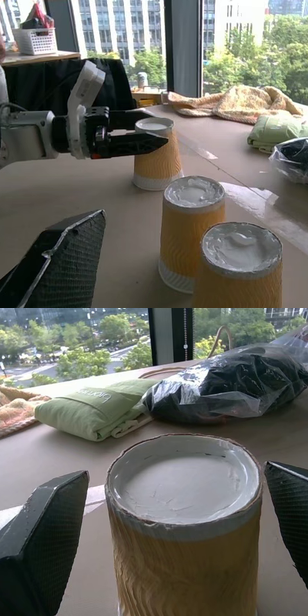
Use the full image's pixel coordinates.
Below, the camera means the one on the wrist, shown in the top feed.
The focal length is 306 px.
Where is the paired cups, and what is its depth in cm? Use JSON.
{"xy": [213, 277], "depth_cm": 19.1}
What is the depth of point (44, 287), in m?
0.063
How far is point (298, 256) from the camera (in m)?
0.298
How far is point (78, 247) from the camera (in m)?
0.080
